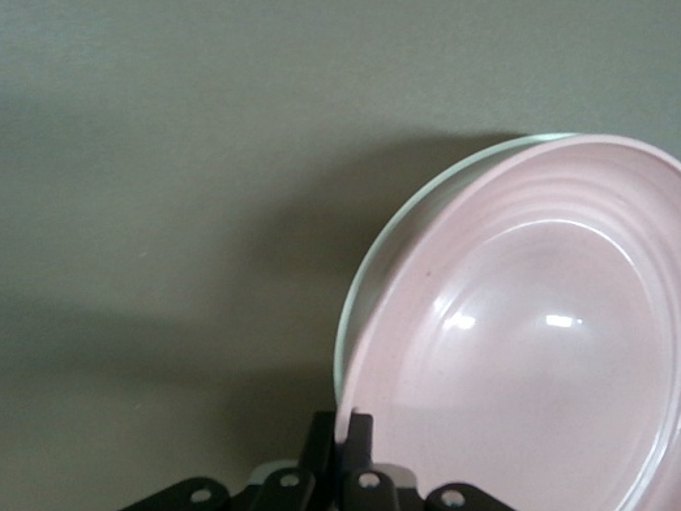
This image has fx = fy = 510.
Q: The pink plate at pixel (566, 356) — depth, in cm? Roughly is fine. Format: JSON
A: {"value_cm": 20}
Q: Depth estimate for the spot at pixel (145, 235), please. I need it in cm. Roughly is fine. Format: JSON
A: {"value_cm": 21}
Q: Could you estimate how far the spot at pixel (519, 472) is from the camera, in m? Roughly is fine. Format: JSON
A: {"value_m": 0.20}
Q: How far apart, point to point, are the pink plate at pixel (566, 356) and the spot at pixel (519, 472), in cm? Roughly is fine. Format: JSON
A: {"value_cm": 5}
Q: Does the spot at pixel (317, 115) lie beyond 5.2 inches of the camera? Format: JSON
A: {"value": true}
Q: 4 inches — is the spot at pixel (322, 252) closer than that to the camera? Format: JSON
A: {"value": false}
